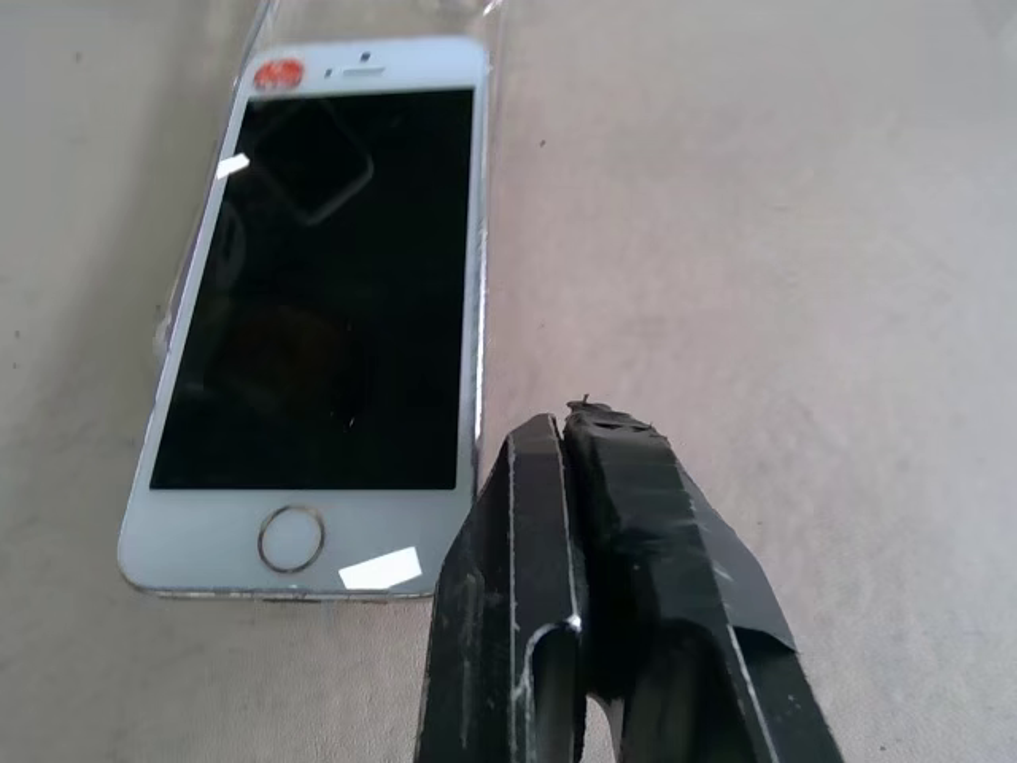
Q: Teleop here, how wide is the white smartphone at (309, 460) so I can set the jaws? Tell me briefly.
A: The span of the white smartphone at (309, 460) from edge to edge is 6.0 cm.
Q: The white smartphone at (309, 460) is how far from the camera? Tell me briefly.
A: Relative to the camera, the white smartphone at (309, 460) sits at a depth of 10.7 cm.
